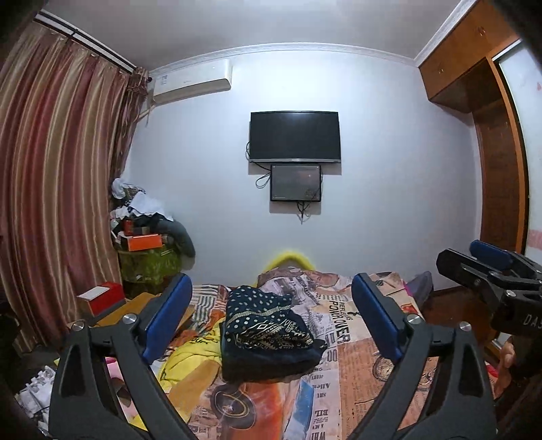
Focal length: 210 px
How far does the TV at pixel (295, 135) lie from the point of view of this shot in feet? About 5.1 ft.
How far is the crumpled yellow garment at pixel (190, 359) from where the picture was taken in feet? About 1.4 ft.
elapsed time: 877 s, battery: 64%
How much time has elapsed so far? So far, 877 seconds have elapsed.
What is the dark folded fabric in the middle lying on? A colourful printed bedsheet
How much further from the lens than the printed bedsheet at pixel (356, 355) is pixel (147, 92) in feet? About 4.1 ft.
Estimate the true distance between pixel (147, 92) and the crumpled yellow garment at pixel (190, 359). (in feet) About 8.1 ft.
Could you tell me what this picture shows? A two-jawed gripper faces a bed with a colourful printed sheet and a dark folded cloth on it, in a room with striped curtains and two dark screens on a pale wall.
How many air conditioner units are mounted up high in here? Just one
